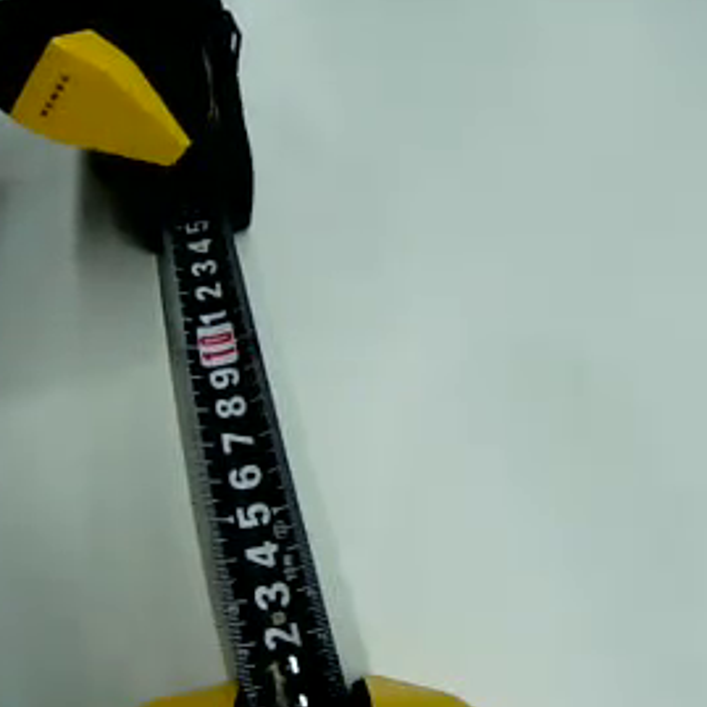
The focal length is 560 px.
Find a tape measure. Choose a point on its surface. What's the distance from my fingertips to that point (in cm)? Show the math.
Where the fingertips would meet: pixel (321, 674), depth: about 12.5 cm
Tape measure: pixel (272, 611), depth: about 12.0 cm
Ahead = object depth - fingertip depth = 12.0 - 12.5 = -0.5 cm
Right of the fingertips: about -1.1 cm
Down from the fingertips: about -1.9 cm
Total distance = sqrt(ahead^2 + right^2 + down^2) = sqrt((-0.5)^2 + (-1.1)^2 + (-1.9)^2) = 2.3 cm
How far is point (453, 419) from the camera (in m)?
0.156
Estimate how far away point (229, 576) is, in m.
0.123
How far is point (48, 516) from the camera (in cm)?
14.7
